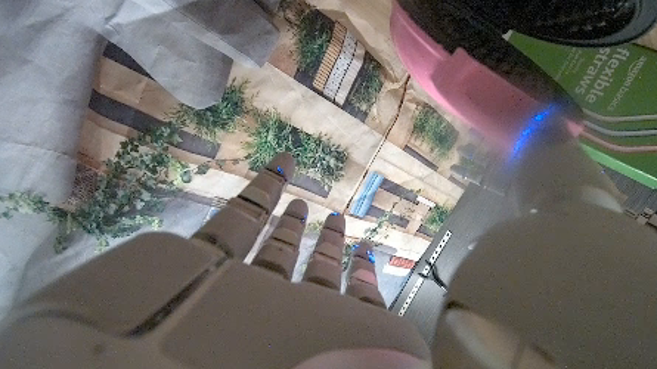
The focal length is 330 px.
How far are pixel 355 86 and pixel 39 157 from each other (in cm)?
55.0

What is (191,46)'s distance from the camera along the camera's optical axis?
550mm

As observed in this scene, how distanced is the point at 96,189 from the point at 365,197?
0.56m

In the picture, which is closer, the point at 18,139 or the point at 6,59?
the point at 6,59

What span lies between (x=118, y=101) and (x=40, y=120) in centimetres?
10.6

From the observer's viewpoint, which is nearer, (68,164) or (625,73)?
(625,73)

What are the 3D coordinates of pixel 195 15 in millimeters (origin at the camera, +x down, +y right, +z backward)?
(-243, -206, -546)

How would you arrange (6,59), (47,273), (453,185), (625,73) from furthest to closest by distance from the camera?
(453,185)
(47,273)
(6,59)
(625,73)

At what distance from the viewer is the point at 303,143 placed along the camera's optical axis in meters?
0.71

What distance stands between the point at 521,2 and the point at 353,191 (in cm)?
65.1

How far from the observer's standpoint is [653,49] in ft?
0.77

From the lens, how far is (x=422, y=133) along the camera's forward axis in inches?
34.88

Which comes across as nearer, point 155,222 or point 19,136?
point 19,136

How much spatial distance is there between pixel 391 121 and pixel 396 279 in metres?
0.58

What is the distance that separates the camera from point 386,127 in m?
0.80

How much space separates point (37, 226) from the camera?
57.3 centimetres

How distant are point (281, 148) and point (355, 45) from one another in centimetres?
24.2

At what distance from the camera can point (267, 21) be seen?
22.72 inches

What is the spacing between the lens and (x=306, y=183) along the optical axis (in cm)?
75.3

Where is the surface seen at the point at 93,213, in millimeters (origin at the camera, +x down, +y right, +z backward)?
(45, -383, -567)

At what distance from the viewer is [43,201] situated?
1.842 ft

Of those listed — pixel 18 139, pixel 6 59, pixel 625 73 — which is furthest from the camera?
pixel 18 139

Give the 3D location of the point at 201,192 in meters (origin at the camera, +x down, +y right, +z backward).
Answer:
(0.016, -0.236, -0.639)
